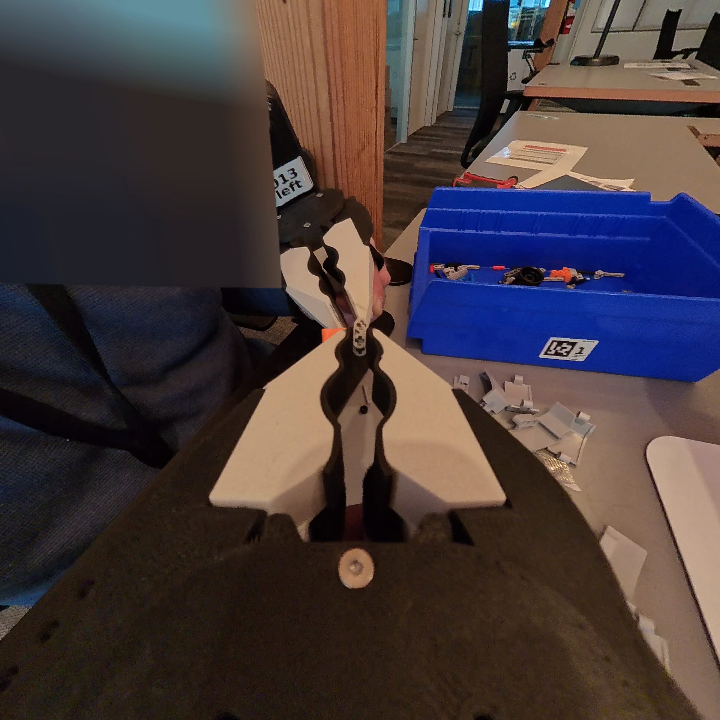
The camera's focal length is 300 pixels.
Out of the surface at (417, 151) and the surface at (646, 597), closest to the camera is the surface at (646, 597).
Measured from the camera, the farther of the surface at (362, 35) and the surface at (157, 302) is the surface at (362, 35).
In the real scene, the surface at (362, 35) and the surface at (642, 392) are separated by 61.2 centimetres, point to point.
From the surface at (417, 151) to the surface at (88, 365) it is 427.2 centimetres.
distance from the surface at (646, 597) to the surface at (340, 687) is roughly 26.0 centimetres
